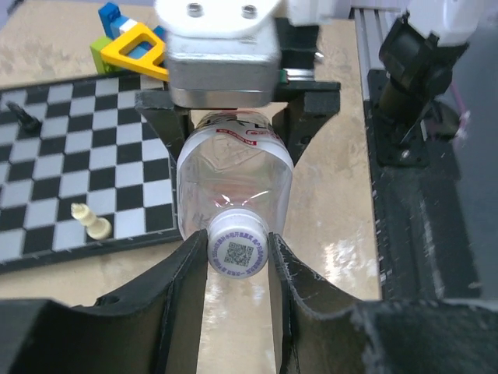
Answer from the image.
<question>Sideways bump of the pawn at pixel (99, 229) with the gripper: trailing edge is left or right, camera view?</question>
<answer>Right</answer>
<question>A person stands across from the camera looking straight at it. To that person, is the pawn at pixel (99, 229) on the right or left side of the white cap at pixel (237, 231)?</question>
<answer>Right</answer>
